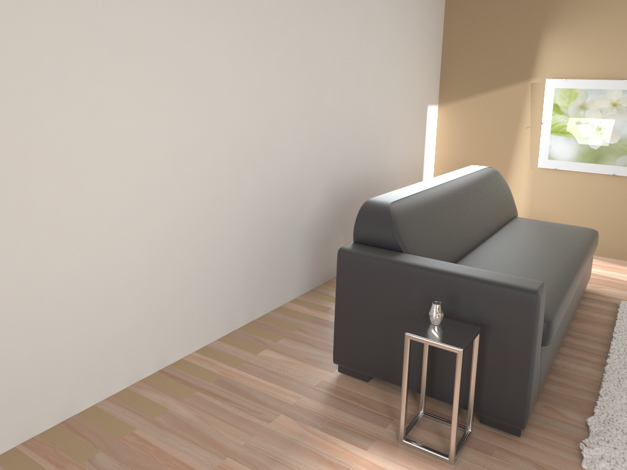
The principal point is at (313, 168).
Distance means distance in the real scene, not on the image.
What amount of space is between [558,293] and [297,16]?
2.12m

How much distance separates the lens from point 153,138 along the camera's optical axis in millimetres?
2470

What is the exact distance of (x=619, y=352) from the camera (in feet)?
9.65

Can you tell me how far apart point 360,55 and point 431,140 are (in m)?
1.74

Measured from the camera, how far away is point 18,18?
1.91 metres

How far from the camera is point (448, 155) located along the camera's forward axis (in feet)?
18.1

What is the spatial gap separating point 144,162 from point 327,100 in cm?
159

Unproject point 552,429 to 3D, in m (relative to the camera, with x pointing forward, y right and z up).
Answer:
(2.29, 1.01, -1.11)

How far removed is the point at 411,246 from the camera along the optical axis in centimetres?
260

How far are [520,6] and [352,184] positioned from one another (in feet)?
7.99

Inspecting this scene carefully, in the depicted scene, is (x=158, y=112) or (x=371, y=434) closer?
(x=371, y=434)

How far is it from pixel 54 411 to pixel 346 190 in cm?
243

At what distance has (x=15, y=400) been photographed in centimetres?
205

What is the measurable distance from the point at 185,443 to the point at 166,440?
0.26ft

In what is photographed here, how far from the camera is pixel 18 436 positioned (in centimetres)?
207

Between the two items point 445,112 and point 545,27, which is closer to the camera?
point 545,27

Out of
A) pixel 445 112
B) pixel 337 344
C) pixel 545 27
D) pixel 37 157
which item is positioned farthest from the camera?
pixel 445 112

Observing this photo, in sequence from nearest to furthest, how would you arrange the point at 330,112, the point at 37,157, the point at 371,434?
1. the point at 37,157
2. the point at 371,434
3. the point at 330,112

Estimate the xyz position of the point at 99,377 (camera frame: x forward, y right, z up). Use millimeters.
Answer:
(2362, -938, -916)

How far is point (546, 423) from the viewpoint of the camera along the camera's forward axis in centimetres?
233

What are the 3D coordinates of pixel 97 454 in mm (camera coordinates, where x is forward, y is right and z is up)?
(2040, -819, -1083)

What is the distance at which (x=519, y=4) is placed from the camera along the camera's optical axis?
4.98 meters

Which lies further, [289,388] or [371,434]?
[289,388]
